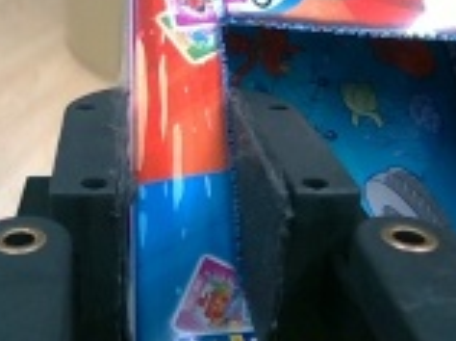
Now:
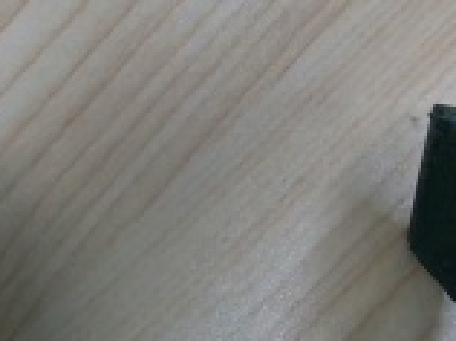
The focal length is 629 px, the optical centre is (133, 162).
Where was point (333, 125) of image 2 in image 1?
out of view
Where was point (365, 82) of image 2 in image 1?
out of view
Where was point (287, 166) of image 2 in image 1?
out of view
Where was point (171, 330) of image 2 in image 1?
out of view
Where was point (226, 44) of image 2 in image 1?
out of view
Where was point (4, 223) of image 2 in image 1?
out of view
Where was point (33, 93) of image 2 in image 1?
out of view
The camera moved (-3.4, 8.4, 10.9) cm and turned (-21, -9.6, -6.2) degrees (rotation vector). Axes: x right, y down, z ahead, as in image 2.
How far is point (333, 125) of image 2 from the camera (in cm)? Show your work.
Same point in image 1: out of view, so can't triangulate
Depth ≈ 11.1 cm
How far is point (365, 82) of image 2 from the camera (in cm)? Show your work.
Same point in image 1: out of view, so can't triangulate
Depth ≈ 11.5 cm
